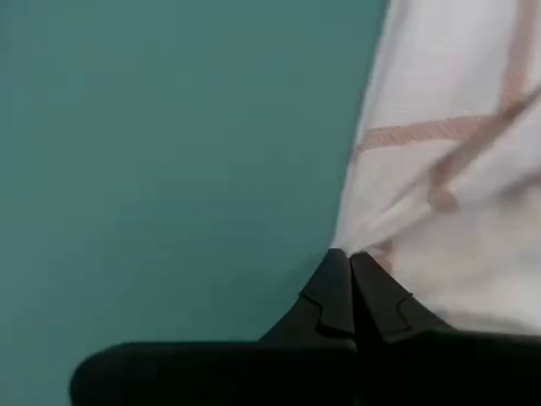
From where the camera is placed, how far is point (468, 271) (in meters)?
0.109

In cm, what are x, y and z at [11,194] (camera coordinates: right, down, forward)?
(-8.3, -0.3, 12.5)

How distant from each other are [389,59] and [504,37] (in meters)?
0.039

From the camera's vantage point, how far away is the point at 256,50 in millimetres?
127

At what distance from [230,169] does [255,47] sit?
1.74 inches

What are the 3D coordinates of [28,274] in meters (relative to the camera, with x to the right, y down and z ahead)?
(-0.075, 0.022, 0.121)

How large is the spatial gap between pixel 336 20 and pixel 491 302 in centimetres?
10.8

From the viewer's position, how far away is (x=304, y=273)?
0.373ft

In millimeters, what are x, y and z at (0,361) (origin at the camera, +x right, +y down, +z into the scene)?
(-81, 48, 117)

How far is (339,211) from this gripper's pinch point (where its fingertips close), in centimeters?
1.8

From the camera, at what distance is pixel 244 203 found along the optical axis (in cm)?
11.9

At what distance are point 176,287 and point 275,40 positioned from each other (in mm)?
90

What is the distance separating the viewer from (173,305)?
0.383 feet

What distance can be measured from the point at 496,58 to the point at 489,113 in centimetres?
2.0

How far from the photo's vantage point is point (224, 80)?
0.126m

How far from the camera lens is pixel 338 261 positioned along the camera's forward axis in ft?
0.302

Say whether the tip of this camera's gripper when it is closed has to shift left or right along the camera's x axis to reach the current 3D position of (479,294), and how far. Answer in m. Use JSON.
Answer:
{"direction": "right", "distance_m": 0.044}

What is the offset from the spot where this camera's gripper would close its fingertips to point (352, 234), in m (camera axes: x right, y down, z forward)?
(0.004, -0.009, 0.005)

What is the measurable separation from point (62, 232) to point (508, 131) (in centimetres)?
14.7

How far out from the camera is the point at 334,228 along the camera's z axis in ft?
0.376

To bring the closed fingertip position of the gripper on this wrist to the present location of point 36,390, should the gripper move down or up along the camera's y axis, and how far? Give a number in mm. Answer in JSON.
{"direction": "down", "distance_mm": 38}

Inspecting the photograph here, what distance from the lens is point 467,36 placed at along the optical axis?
11.7 cm
